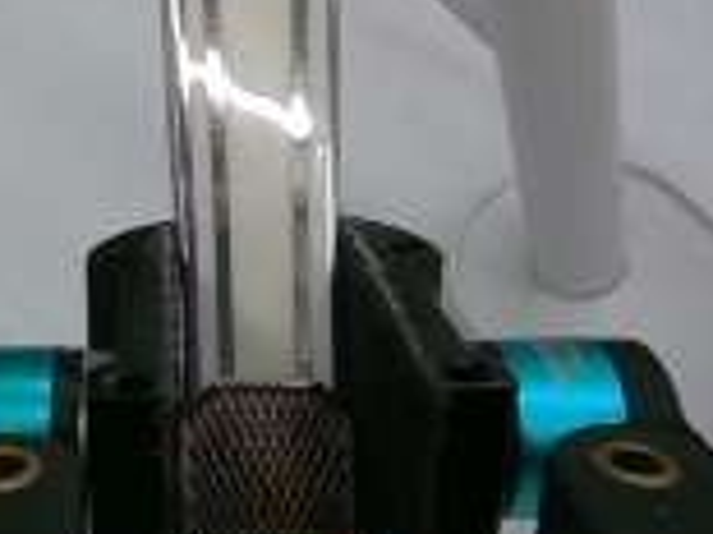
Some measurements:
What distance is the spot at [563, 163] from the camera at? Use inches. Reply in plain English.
In this image, the depth of the spot at [563, 163] is roughly 7.8 in.
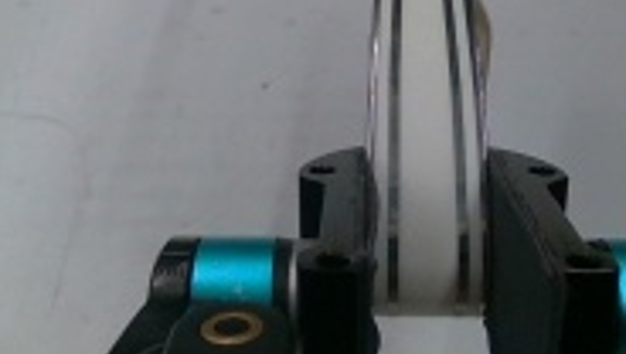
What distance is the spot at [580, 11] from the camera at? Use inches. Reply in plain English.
In this image, the depth of the spot at [580, 11] is roughly 11.8 in.
